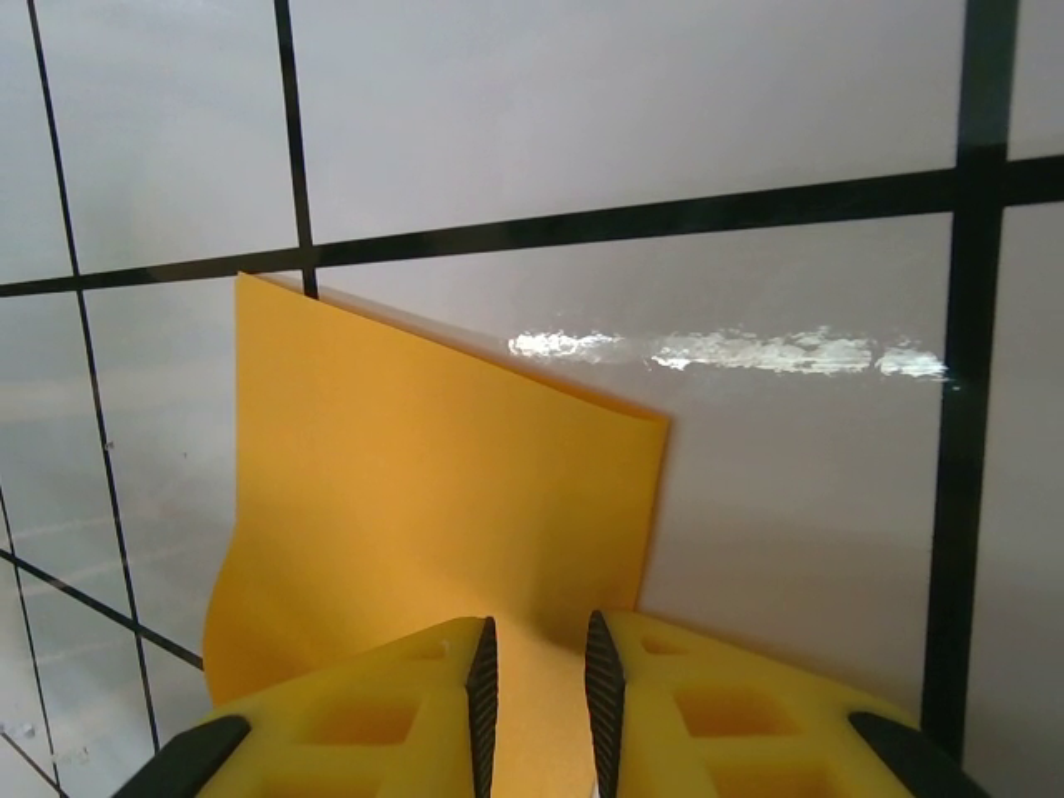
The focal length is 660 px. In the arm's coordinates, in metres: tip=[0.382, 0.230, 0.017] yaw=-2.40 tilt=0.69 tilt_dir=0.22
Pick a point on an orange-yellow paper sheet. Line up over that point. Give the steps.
Orange-yellow paper sheet: pixel (426, 482)
Spot straight below the gripper: (566, 633)
Gap right in the picture ≈ -0.026 m
Gap up in the picture ≈ 0.020 m
Picture right, in the arm's axes = (cos(yaw), sin(yaw)) = (cos(-2.40), sin(-2.40)) = (-0.737, -0.675)
Picture up, in the arm's axes = (-sin(yaw), cos(yaw)) = (0.675, -0.737)
Move = gap right * picture right + gap up * picture up = -0.026 * (-0.737, -0.675) + 0.020 * (0.675, -0.737) = (0.033, 0.003) m
Target = tip + move = (0.382, 0.230) + (0.033, 0.003) = (0.415, 0.233) m
Distance to move = sqrt(0.033^2 + 0.003^2) = 0.033 m
Lined up before the move (within 0.02 m)? 0.033 >= 0.02, so no
